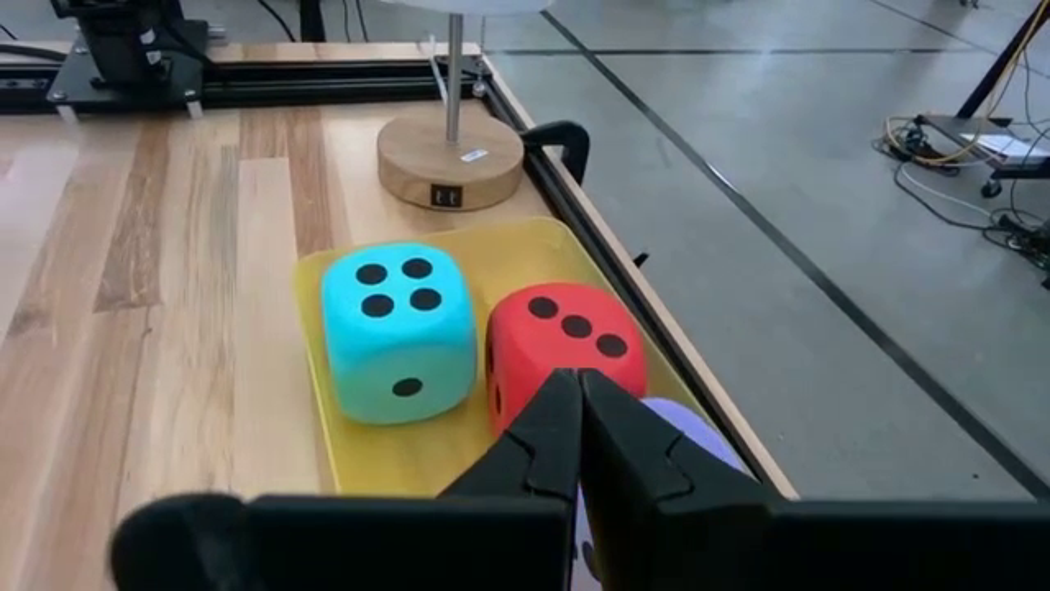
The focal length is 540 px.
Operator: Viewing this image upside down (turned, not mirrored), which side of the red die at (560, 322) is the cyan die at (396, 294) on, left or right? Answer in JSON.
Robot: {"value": "right"}
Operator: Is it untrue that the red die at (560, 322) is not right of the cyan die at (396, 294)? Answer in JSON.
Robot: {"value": "yes"}
